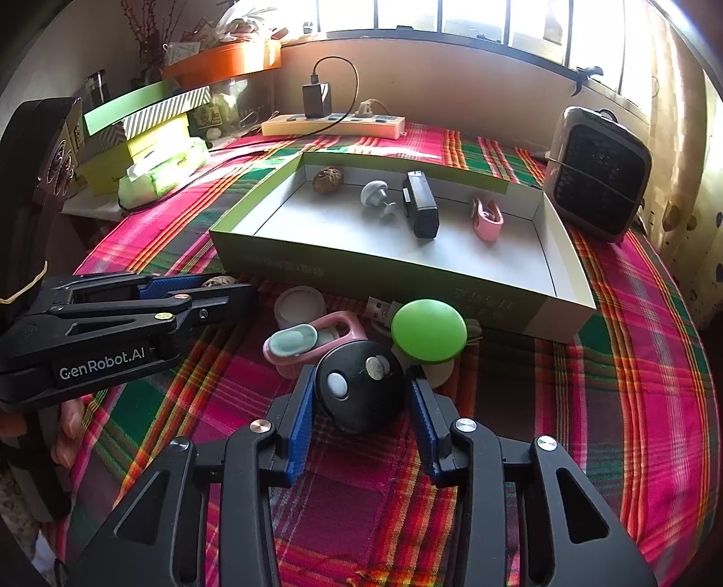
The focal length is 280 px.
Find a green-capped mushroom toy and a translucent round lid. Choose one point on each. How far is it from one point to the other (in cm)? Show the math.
Green-capped mushroom toy: pixel (428, 330), depth: about 11.6 cm
Translucent round lid: pixel (298, 307), depth: about 14.0 cm
Difference across the image: about 6.1 cm
Depth difference = 14.0 - 11.6 = 2.4 cm
Total distance = sqrt(difference across the image^2 + depth difference^2) = sqrt(6.1^2 + 2.4^2) = 6.6 cm
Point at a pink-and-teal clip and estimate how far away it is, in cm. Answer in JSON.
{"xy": [307, 341], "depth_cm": 12.2}
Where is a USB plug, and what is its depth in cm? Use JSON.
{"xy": [379, 309], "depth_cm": 14.1}
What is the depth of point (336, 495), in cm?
9.7
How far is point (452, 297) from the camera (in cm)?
14.0
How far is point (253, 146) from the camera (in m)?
0.392
